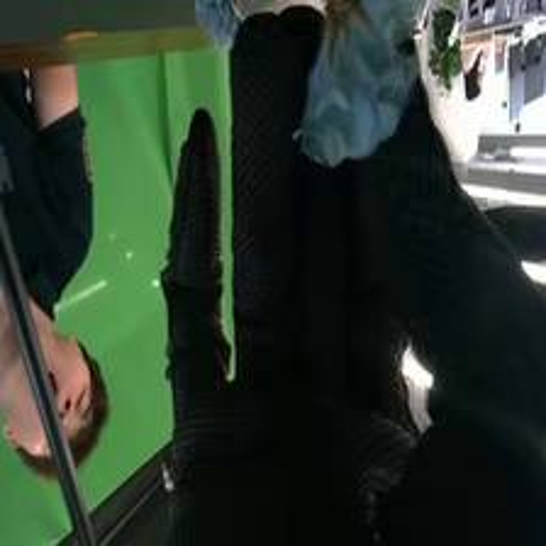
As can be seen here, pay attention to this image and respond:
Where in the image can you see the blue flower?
(357,101)

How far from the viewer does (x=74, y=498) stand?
1.369 feet

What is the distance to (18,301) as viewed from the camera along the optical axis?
0.34 m

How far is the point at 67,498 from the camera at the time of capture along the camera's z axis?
41.0cm

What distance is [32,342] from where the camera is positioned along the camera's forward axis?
358 mm
